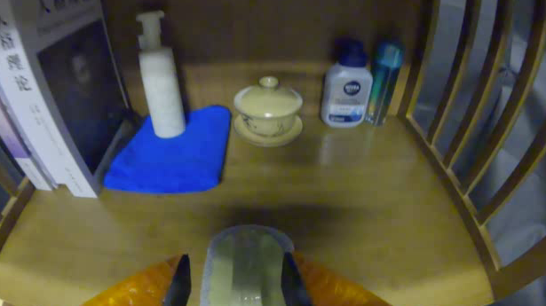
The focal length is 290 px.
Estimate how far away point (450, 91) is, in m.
0.265
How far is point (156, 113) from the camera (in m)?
0.365
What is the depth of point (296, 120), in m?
0.388
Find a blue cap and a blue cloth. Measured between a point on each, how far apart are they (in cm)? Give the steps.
Blue cap: at (352, 58), depth ~ 32.3 cm
Blue cloth: at (162, 166), depth ~ 32.1 cm
Gap in the image plane ~ 27.5 cm
Depth gap = 32.3 - 32.1 = 0.2 cm
Total distance = sqrt(gap in the image plane**2 + depth gap**2) = sqrt(27.5**2 + 0.2**2) = 27.5 cm
